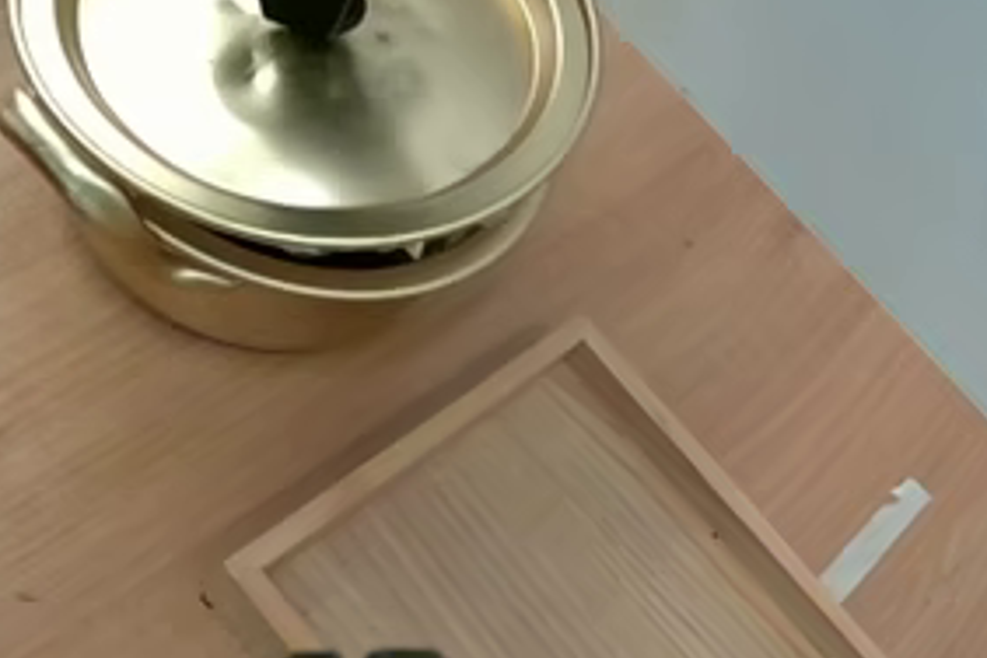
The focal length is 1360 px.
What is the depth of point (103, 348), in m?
0.418
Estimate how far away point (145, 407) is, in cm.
41.4
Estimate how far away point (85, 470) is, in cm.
39.6
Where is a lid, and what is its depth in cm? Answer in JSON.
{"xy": [393, 131], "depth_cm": 39.9}
